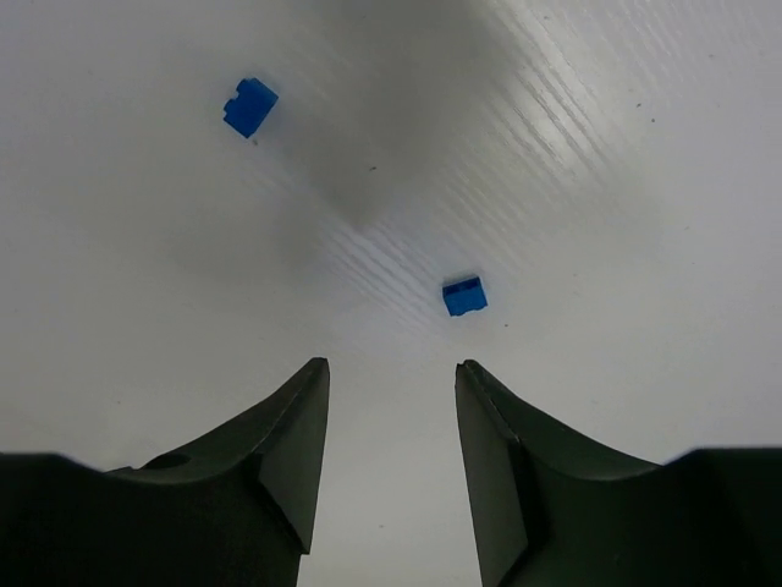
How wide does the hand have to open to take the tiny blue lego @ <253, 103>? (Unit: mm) around 10 millimeters
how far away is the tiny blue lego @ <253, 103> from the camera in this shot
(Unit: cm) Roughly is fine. around 15 centimeters
